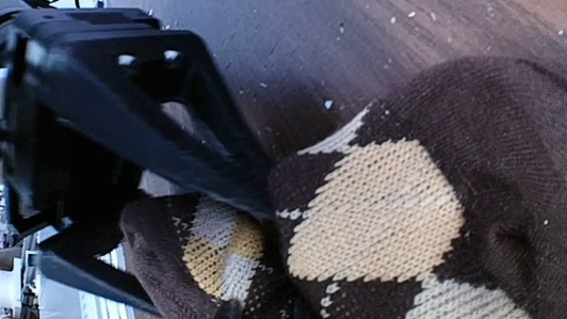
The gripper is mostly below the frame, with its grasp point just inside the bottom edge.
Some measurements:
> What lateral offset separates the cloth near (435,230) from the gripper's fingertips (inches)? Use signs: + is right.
1.2
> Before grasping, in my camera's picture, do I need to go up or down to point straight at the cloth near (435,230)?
up
